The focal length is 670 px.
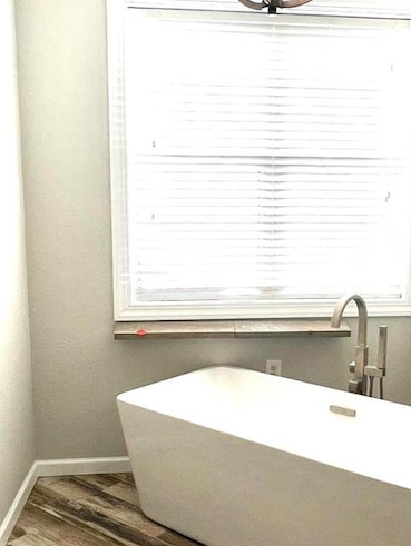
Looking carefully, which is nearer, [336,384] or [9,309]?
[9,309]

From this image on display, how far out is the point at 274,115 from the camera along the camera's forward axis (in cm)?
314

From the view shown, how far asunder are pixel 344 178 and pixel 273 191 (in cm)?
35

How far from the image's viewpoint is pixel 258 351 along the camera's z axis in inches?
126

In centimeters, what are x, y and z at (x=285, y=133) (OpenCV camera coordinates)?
(38, -65, 315)

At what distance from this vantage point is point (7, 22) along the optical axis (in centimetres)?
282

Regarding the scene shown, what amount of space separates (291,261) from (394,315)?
0.57 metres

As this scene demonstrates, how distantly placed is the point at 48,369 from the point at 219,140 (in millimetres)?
1334

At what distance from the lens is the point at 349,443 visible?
2736 millimetres

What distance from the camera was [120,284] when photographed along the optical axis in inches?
124

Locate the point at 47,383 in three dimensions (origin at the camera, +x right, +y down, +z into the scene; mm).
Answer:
(-735, 517, 3182)

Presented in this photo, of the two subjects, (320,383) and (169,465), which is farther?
(320,383)

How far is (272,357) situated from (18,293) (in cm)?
120

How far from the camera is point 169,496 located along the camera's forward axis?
104 inches

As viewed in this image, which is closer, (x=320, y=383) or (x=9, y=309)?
(x=9, y=309)

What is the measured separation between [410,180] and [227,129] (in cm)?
91

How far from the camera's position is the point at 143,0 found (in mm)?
3013

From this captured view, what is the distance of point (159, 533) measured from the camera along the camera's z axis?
2684 millimetres

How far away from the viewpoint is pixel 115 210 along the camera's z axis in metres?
3.10

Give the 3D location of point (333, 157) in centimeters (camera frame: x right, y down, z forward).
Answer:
(61, -55, 316)

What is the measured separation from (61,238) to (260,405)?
3.86 feet
